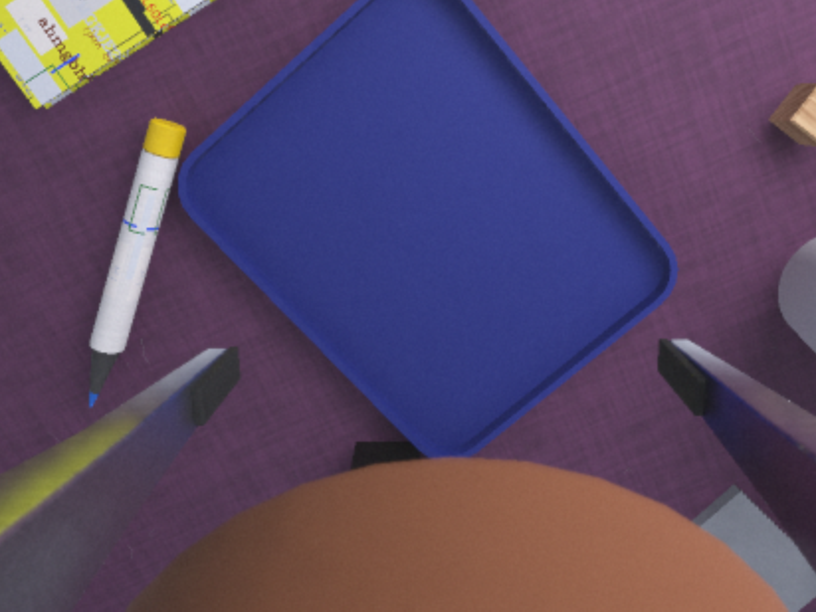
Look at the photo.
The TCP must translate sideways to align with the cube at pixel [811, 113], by 16 cm right.
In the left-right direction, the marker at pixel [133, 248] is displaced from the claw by 14 cm left.
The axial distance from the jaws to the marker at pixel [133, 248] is 15 cm.
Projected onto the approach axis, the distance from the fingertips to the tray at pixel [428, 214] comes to 17 cm.
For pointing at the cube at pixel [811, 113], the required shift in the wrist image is up.
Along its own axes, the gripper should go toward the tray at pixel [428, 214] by 1 cm left and 1 cm up.
